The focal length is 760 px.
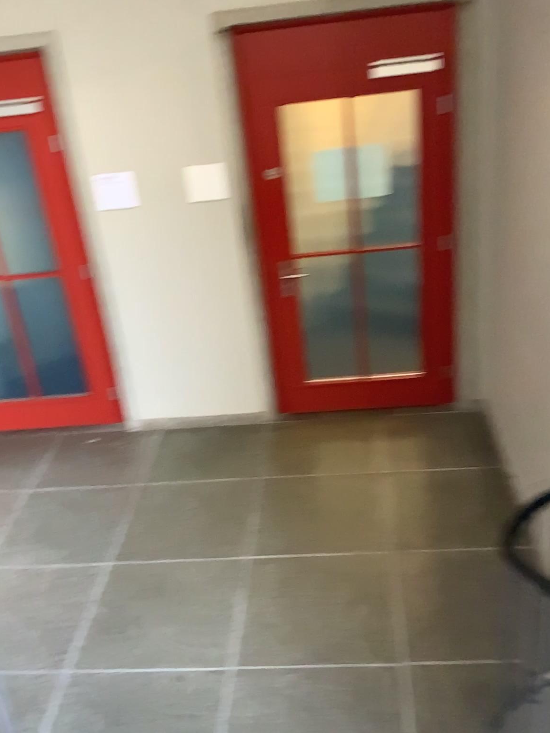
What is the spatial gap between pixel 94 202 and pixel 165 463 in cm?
162

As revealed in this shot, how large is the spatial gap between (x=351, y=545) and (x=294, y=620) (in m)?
0.56

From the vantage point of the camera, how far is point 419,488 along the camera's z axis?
4.19m

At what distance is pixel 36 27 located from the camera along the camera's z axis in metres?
4.02

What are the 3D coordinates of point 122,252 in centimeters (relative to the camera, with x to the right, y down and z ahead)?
(-92, -69, 456)

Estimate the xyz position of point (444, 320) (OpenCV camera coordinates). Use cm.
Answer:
(104, -29, 468)

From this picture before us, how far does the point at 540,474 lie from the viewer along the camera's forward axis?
340 centimetres

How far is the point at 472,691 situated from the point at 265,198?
2.78 metres

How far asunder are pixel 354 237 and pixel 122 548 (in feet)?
7.25

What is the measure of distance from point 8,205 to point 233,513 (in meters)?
2.28

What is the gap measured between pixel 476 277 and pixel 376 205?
2.37 ft

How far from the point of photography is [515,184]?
3.53 meters

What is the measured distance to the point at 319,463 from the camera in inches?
178

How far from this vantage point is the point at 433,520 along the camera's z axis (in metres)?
3.93

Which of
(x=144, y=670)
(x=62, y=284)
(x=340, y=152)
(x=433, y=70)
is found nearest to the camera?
(x=144, y=670)

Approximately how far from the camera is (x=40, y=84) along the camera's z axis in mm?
4210

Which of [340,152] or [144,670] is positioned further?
[340,152]

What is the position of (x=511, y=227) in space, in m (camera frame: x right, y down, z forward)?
(1.14, -0.67, 3.65)

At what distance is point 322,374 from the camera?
4.94 m

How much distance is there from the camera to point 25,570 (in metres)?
3.91

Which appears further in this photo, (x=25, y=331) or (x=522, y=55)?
(x=25, y=331)

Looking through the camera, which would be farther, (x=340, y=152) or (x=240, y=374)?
(x=240, y=374)

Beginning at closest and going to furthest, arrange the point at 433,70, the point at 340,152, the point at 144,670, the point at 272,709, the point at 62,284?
1. the point at 272,709
2. the point at 144,670
3. the point at 433,70
4. the point at 340,152
5. the point at 62,284
